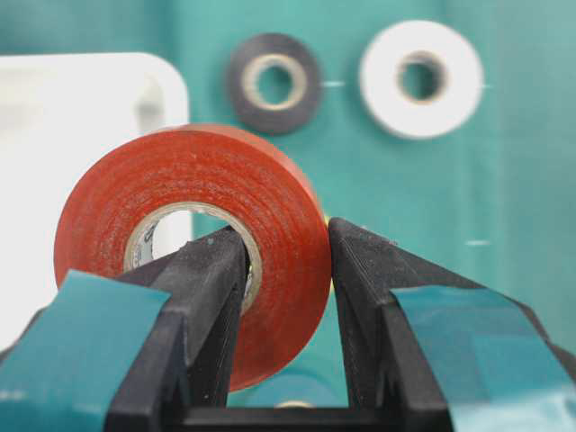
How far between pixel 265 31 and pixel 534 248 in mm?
245

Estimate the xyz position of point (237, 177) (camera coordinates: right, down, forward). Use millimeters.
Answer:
(-9, -7, 121)

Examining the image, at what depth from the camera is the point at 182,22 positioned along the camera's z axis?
408mm

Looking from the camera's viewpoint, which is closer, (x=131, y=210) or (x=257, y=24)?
(x=131, y=210)

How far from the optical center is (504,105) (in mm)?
406

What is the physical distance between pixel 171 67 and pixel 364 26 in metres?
0.140

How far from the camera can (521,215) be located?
15.98 inches

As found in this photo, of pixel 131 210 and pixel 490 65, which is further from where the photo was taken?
pixel 490 65

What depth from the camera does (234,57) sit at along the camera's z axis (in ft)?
1.270

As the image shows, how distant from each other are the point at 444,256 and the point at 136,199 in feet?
0.225

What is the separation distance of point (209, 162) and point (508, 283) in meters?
0.064

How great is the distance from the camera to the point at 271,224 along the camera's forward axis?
125 mm

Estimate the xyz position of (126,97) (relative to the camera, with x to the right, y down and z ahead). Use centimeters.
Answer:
(-10.8, -8.1, 40.7)

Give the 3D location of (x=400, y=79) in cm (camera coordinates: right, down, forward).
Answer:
(8.5, -9.2, 39.9)

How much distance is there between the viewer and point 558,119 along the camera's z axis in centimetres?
40.8

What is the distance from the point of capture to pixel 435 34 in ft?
1.262

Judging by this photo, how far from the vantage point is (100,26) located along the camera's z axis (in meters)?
0.410

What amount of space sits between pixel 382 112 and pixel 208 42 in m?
0.133

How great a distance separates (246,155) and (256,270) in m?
0.026

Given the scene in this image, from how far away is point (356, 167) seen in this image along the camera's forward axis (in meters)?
0.404
